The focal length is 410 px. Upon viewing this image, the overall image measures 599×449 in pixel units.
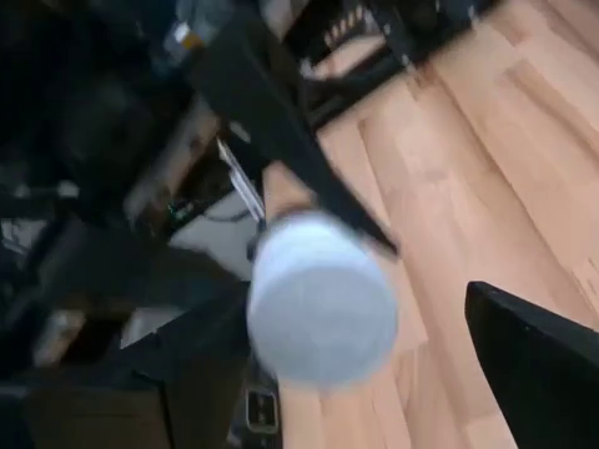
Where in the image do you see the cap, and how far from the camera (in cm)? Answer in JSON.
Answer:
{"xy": [321, 299], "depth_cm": 8.4}

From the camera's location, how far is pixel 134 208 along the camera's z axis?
144mm

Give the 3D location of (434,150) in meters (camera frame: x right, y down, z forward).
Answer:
(0.171, -0.094, 0.500)

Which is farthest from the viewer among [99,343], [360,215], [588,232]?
[588,232]

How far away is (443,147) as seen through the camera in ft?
1.617

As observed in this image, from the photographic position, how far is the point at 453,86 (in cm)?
53.1

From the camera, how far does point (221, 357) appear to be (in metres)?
0.082

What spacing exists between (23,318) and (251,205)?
54.6 centimetres

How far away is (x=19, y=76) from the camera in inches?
4.46

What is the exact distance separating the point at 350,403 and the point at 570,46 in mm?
467

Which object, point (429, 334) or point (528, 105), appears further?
point (528, 105)

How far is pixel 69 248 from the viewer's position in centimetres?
12.2

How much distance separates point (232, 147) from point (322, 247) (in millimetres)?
641

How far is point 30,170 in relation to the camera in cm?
12.7

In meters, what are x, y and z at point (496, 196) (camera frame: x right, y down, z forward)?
(0.209, -0.030, 0.414)

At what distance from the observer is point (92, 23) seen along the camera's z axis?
12.0 cm

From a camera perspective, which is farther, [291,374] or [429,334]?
[429,334]

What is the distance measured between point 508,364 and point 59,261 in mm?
123
